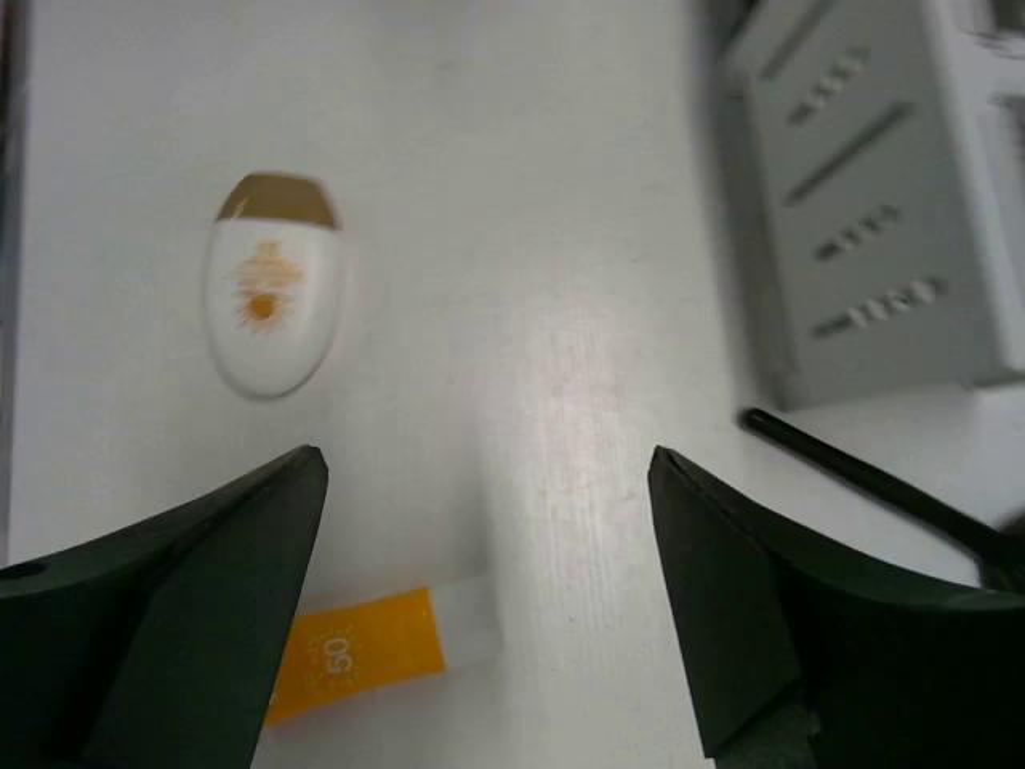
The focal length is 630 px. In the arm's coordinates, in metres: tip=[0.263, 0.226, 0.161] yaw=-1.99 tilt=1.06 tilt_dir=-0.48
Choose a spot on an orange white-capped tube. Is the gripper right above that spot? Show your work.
Orange white-capped tube: at (425, 632)
Spot straight below the gripper: (466, 482)
Error right in the picture ≈ -0.017 m
Error up in the picture ≈ -0.063 m
Picture right, in the arm's axes = (cos(yaw), sin(yaw)) = (cos(-1.99), sin(-1.99)) = (-0.407, -0.913)
Picture up, in the arm's axes = (-sin(yaw), cos(yaw)) = (0.913, -0.407)
Move = error right × picture right + error up × picture up = -0.017 × (-0.407, -0.913) + (-0.063) × (0.913, -0.407) = (-0.051, 0.041) m
Goal = tip + move = (0.263, 0.226) + (-0.051, 0.041) = (0.212, 0.267) m
Distance to move = √((-0.051)² + 0.041²) = 0.065 m
Lined up (within 0.02 m)? 0.065 ≥ 0.02, so no
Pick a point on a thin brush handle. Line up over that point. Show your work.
Thin brush handle: at (876, 484)
Spot straight below the gripper: (466, 482)
Error right in the picture ≈ 0.195 m
Error up in the picture ≈ 0.002 m
Picture right, in the arm's axes = (cos(yaw), sin(yaw)) = (cos(-1.99), sin(-1.99)) = (-0.407, -0.913)
Picture up, in the arm's axes = (-sin(yaw), cos(yaw)) = (0.913, -0.407)
Move = error right × picture right + error up × picture up = 0.195 × (-0.407, -0.913) + 0.002 × (0.913, -0.407) = (-0.078, -0.179) m
Goal = tip + move = (0.263, 0.226) + (-0.078, -0.179) = (0.185, 0.047) m
Distance to move = √((-0.078)² + (-0.179)²) = 0.195 m
Lined up before the move (within 0.02 m)? 0.195 ≥ 0.02, so no
